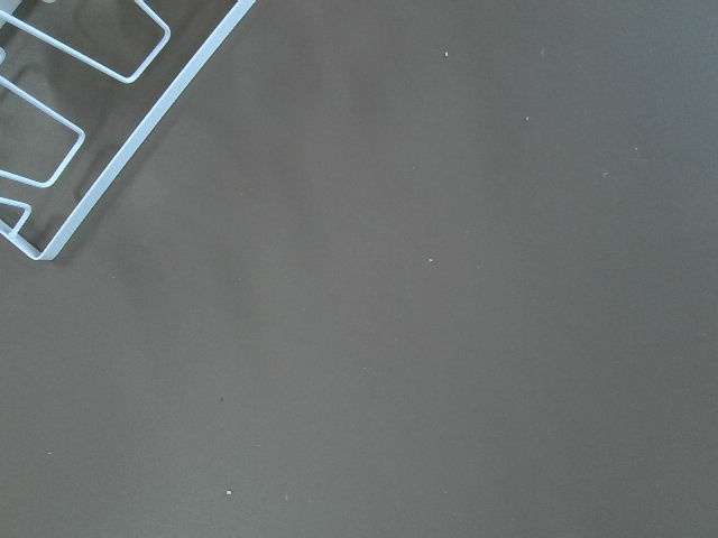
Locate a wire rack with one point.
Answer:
(80, 124)

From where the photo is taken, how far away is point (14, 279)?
0.351 metres

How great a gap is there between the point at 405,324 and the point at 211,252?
5.32 inches

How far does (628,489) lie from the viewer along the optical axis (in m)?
0.328

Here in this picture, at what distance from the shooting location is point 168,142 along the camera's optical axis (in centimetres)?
34.5

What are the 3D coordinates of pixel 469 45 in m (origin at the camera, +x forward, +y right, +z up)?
(0.333, 0.070, 0.145)

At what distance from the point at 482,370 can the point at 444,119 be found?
0.162 m

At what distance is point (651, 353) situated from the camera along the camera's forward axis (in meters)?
0.327

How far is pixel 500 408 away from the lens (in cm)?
33.2

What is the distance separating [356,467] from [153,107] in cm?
27.1

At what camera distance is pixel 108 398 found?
0.347 meters

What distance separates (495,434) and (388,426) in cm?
6.8

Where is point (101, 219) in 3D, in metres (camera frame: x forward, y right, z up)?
(0.347, -0.172, 0.035)

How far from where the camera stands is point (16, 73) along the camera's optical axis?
0.350m

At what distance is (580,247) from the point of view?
0.329 metres
